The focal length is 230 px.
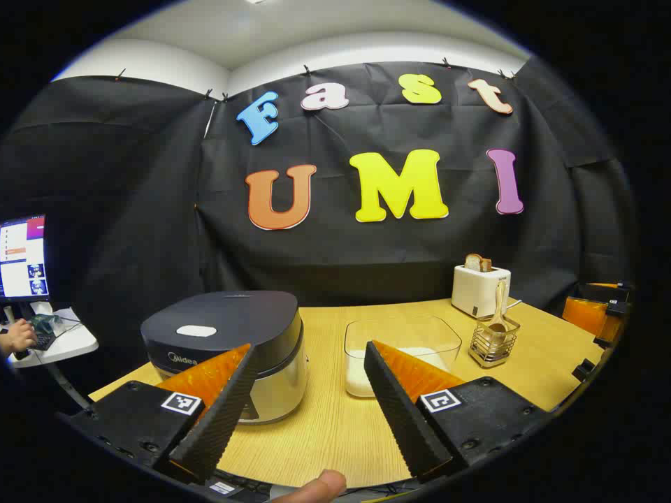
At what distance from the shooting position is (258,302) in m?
0.304

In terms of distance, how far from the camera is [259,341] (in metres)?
0.178

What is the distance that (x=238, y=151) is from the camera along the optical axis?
0.846 m

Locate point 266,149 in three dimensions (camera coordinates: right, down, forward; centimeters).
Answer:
(-28.4, -49.6, 82.2)

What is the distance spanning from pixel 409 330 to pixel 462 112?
2.999 ft

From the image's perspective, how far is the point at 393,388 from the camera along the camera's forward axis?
0.082m

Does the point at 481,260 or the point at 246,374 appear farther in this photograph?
the point at 481,260

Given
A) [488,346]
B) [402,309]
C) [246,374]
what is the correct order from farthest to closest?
[402,309]
[488,346]
[246,374]

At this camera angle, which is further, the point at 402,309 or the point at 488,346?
the point at 402,309

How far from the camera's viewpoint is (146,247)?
65.2 cm

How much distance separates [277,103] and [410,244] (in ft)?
3.040

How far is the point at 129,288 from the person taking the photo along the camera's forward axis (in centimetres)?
58.1

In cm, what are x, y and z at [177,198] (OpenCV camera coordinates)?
(-68.6, -27.0, 77.0)

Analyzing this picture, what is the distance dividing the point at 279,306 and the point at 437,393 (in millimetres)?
254

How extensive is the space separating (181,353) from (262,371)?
0.082 m

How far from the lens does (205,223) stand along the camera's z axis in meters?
0.843

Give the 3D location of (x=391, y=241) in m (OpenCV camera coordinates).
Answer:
(0.191, -0.039, 0.735)

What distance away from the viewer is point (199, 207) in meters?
0.826

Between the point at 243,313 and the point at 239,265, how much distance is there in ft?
2.071

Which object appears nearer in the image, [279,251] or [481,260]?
[481,260]

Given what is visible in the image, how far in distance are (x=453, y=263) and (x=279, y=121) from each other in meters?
0.963

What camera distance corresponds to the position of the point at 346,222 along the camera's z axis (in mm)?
756

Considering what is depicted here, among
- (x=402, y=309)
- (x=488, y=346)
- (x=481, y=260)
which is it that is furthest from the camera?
(x=402, y=309)
